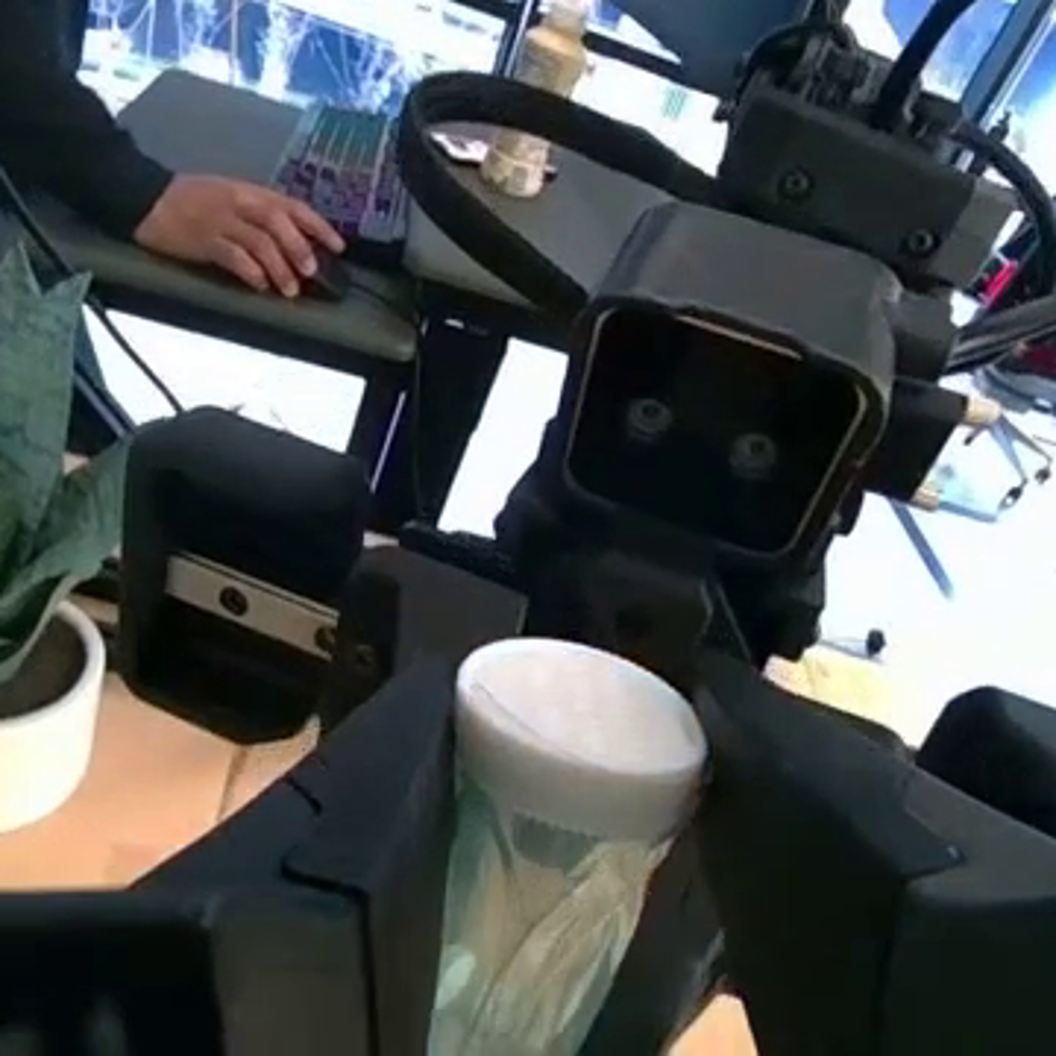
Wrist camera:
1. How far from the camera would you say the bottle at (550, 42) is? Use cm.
Looking through the camera, the bottle at (550, 42) is about 90.0 cm away.
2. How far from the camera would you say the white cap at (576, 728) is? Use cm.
Looking through the camera, the white cap at (576, 728) is about 9.4 cm away.
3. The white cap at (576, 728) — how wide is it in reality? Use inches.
The white cap at (576, 728) has a width of 1.0 in.
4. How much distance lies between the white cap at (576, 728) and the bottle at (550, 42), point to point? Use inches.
Straight-line distance, the white cap at (576, 728) to the bottle at (550, 42): 37.1 in.
